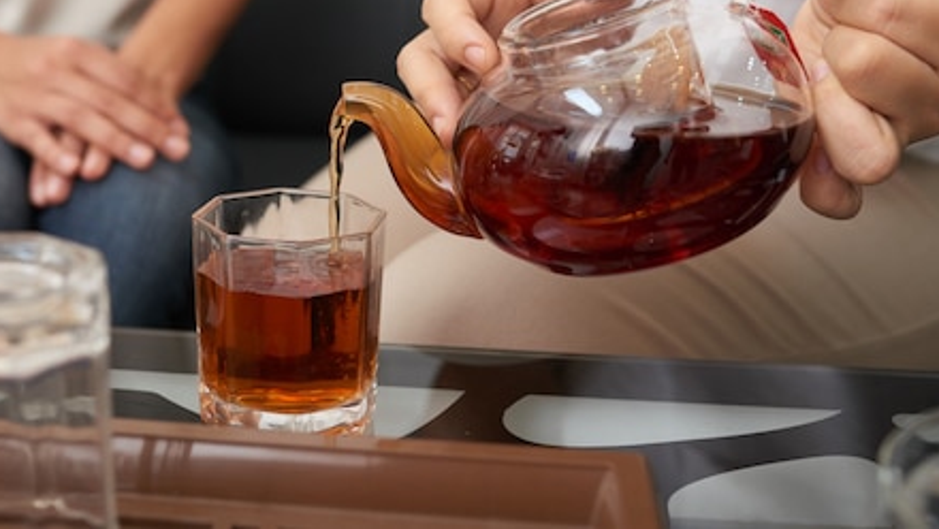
How far off is the glass of tea at [289, 310] from whoever took this picture (cm)? Round it. Write numbers in words. ninety-seven centimetres
Find the distance between the glass teapot and the camera. Give it in cm. Round it. Write numbers in words. ninety-four centimetres
how far is the glass of tea at [289, 310] from the glass teapot at [609, 129] in real life
Give it in cm. Round it. Write numbers in words. fourteen centimetres
How far off is the spot at [5, 257] from whoever took this picture (cm)? Round it. Write numbers in words. eighty centimetres
I'm trying to tell which is farther from the camera, the spot at [43, 314] or the spot at [780, 129]. the spot at [780, 129]
